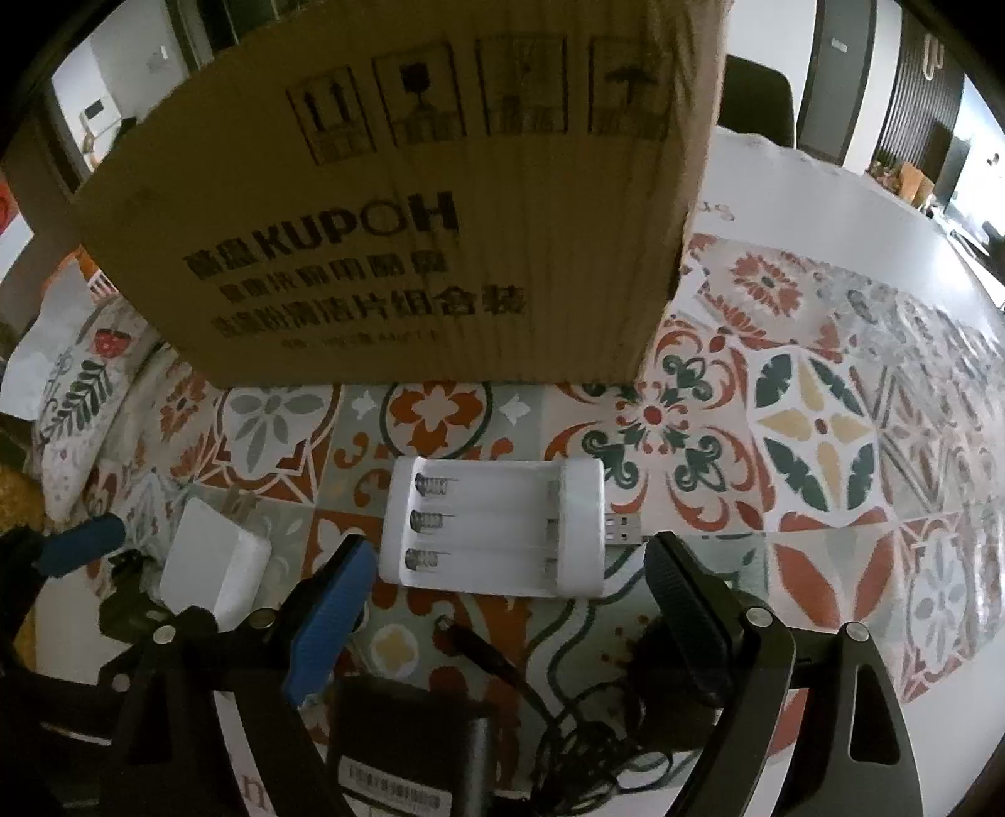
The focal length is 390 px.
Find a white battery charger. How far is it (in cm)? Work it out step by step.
Position in the image: (497, 528)
Endpoints: (514, 461), (514, 596)
Size in pixels = 596 − 461 = 135 px
True size ≈ 4.6 cm
Distance from the camera = focal length × true size ÷ size in pixels = 390 × 4.6 ÷ 135 = 13.3 cm
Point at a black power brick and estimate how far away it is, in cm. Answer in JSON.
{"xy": [409, 748], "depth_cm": 7.9}
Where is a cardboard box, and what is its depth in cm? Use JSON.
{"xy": [440, 220], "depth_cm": 8.6}
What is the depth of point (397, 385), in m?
0.169
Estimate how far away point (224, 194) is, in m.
0.070
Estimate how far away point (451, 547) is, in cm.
12.6
